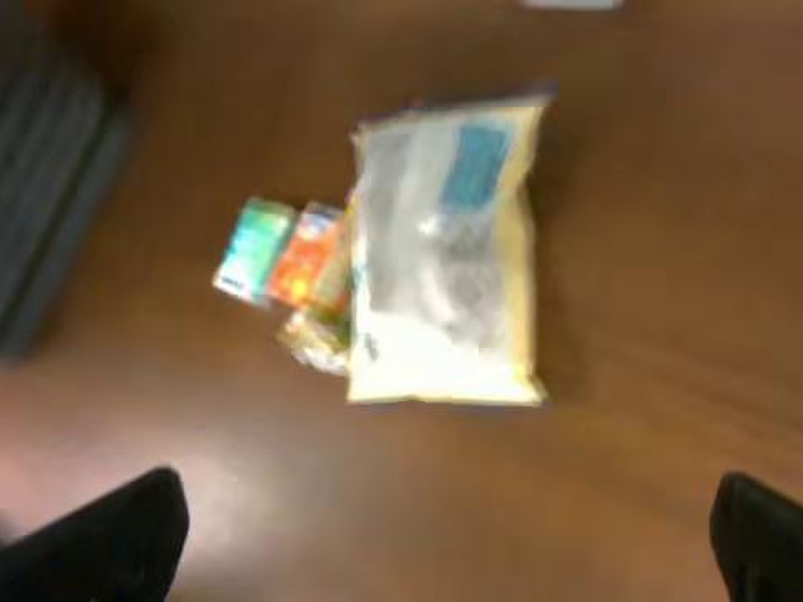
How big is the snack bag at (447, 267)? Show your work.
Real span ≈ 19.2 cm
Edge pixels: (445, 400), (450, 109)
Span in pixels = sqrt((450 - 445)^2 + (400 - 109)^2) = 291 px
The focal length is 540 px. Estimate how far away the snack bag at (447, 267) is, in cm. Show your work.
Distance = focal length * real span / span in pixels = 540 * 19.2 / 291 = 35.6 cm
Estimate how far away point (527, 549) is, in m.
0.323
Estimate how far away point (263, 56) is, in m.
0.580
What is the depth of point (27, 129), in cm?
53.8
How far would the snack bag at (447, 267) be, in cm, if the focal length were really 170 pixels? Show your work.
Distance = focal length * real span / span in pixels = 170 * 19.2 / 291 = 11.2 cm
